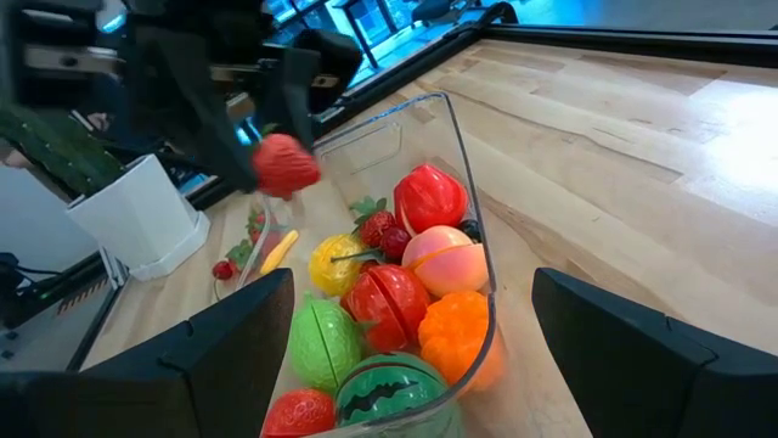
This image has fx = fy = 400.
[request] Is the produce @ (430, 195) on the left or right of the gripper as seen in the photo? Tell me briefly.
[reply] That's right.
[request] How far does the arm still need to advance before the fingertips are even with the produce @ (430, 195)? A rough figure will do. Tell me briefly.
[reply] That'd be 0.19 m.
[request] So if I just push forward from here, do I pass within 0.048 m of the strawberry @ (395, 237)? (Y/N)
[reply] N.
[request] Estimate the distance between the camera and the strawberry @ (395, 237). A rough figure will do. Tell me briefly.
[reply] Roughly 0.29 m from the viewpoint.
